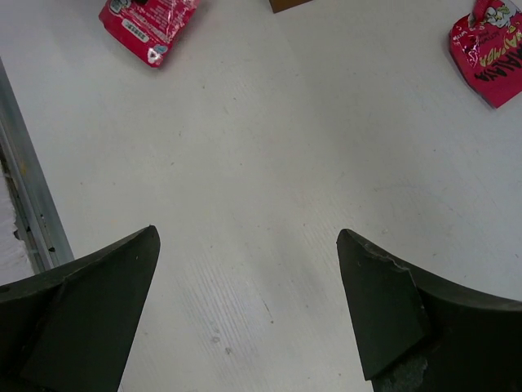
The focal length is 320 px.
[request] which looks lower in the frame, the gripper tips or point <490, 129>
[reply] the gripper tips
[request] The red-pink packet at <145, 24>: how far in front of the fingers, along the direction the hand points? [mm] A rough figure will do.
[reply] 271 millimeters
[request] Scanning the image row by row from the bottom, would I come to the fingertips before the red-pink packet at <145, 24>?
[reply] yes
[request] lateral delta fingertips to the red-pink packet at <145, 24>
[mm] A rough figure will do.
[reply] 117 millimeters to the left
